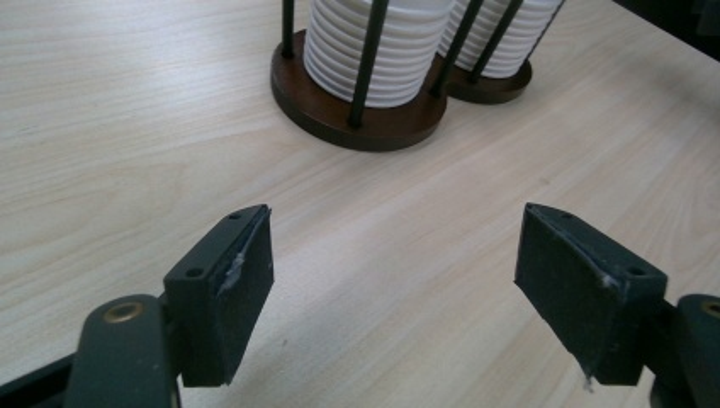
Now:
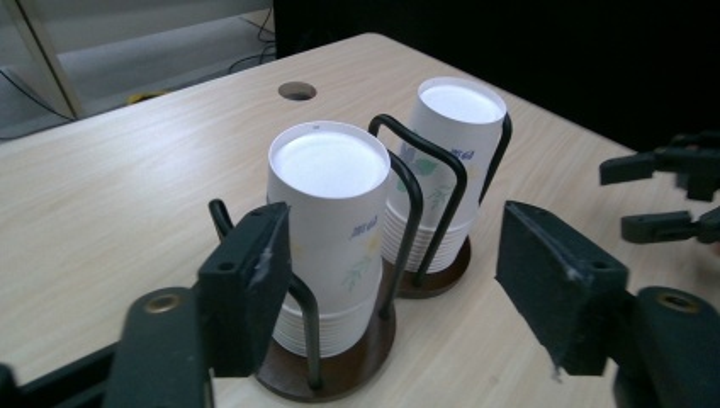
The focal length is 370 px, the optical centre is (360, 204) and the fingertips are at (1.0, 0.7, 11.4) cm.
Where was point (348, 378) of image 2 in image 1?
[392, 128]
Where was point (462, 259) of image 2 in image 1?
[523, 76]
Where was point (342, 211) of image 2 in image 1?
out of view
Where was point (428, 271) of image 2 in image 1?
[484, 73]
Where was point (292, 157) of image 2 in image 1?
out of view
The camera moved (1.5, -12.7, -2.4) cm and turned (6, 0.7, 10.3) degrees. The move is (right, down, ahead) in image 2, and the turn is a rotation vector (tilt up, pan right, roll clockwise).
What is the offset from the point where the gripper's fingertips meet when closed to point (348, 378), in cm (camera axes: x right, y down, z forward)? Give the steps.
Same point in image 1: (392, 128)
Lens distortion: small
With the camera's turn undone = (392, 128) rotated by (-6, -0.7, -10.3) degrees = (377, 164)
Disparity in y = 164 - 378 = -214 px
Pixels from centre = 164 - 204 = -40 px
Depth = (focal length * move down - pixels from centre * move ahead) / disparity = (370 * (-12.7) - (-40) * (-2.4)) / (-214) = (-4699 - 96) / (-214) = -4795 / (-214) = 22.4 cm
Right of the camera = (x - centre x) * depth / focal length = (348 - 360) * 22.4 / 370 = -0.7 cm
Down from the camera = (y - centre y) * depth / focal length = (378 - 204) * 22.4 / 370 = 10.5 cm
From the fingertips = (right, down, depth) - fingertips = (-0.7, 10.5, 22.4) - (1.0, 0.7, 11.4) = (-1.7, 9.8, 11.0) cm
Between the fingers? no
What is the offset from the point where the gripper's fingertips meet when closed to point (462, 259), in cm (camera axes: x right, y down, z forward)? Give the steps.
Same point in image 1: (523, 76)
Lens distortion: small
With the camera's turn undone = (523, 76) rotated by (-6, -0.7, -10.3) degrees = (491, 93)
Disparity in y = 93 - 259 = -166 px
Pixels from centre = 93 - 204 = -111 px
Depth = (focal length * move down - pixels from centre * move ahead) / disparity = (370 * (-12.7) - (-111) * (-2.4)) / (-166) = (-4699 - 266.4) / (-166) = -4965.4 / (-166) = 29.9 cm
Right of the camera = (x - centre x) * depth / focal length = (462 - 360) * 29.9 / 370 = 8.2 cm
Down from the camera = (y - centre y) * depth / focal length = (259 - 204) * 29.9 / 370 = 4.4 cm
From the fingertips = (right, down, depth) - fingertips = (8.2, 4.4, 29.9) - (1.0, 0.7, 11.4) = (7.2, 3.7, 18.5) cm
Between the fingers? no
